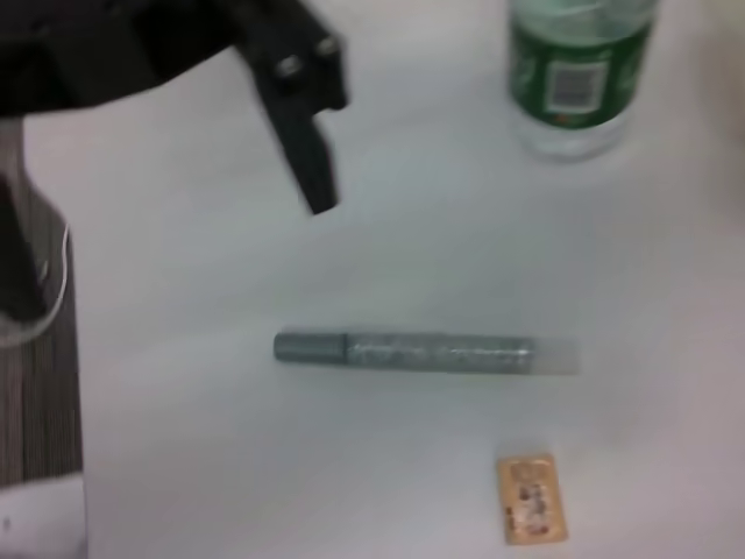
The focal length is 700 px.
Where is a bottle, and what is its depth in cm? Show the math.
Position in the image: (575, 49)
Endpoints: (509, 79), (637, 79)
Apparent size = 637 − 509 = 128 px
Actual size ≈ 5.3 cm
Depth = focal length × actual size ÷ apparent size = 700 × 5.3 ÷ 128 = 29.0 cm
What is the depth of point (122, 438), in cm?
31.2
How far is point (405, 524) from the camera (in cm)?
28.3
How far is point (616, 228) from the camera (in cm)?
32.3
